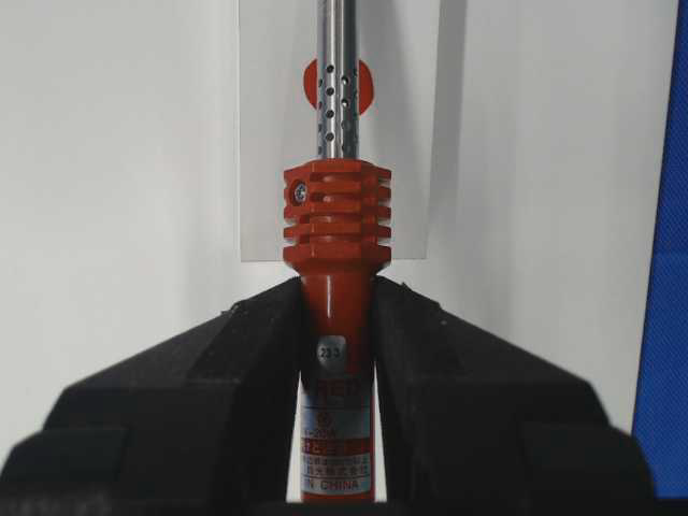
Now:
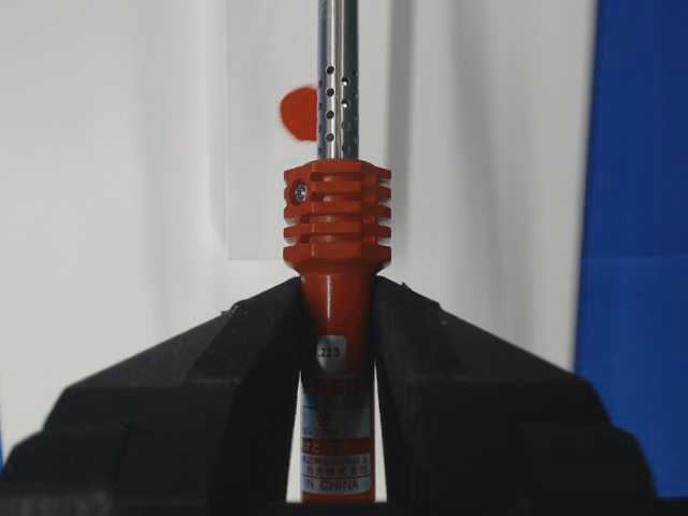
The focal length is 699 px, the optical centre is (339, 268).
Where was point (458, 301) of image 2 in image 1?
[509, 304]
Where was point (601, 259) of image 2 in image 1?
[679, 255]
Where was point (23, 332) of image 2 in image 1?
out of view
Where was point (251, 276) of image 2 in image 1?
[265, 274]
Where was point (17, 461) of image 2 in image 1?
on the gripper
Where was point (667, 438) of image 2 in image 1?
out of view
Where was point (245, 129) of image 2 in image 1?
[260, 98]
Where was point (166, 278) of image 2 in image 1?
[163, 276]
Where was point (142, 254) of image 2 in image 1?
[134, 247]
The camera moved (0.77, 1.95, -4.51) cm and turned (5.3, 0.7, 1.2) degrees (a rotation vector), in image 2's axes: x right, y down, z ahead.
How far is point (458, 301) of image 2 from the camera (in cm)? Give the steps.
In image 1: (509, 304)
Lens distortion: small
Without the rotation = (509, 304) rotated by (-5.3, -0.7, -1.2) degrees = (503, 366)
Disparity in y = 366 - 301 = 65 px
Pixels from centre = 366 - 268 = 98 px
Depth = (focal length · move down - pixels from centre · move ahead) / disparity = (699 · 1.95 - 98 · (-4.51)) / 65 = (1363.05 - (-441.98)) / 65 = 1805.03 / 65 = 27.8 cm
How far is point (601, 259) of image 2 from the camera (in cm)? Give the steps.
In image 1: (679, 255)
Lens distortion: small
Without the rotation = (679, 255) rotated by (-5.3, -0.7, -1.2) degrees = (670, 313)
Disparity in x = 670 - 601 = 69 px
Pixels from centre = 670 - 339 = 331 px
Depth = (focal length · move right - pixels from centre · move ahead) / disparity = (699 · 0.77 - 331 · (-4.51)) / 69 = (538.23 - (-1492.81)) / 69 = 2031.04 / 69 = 29.4 cm
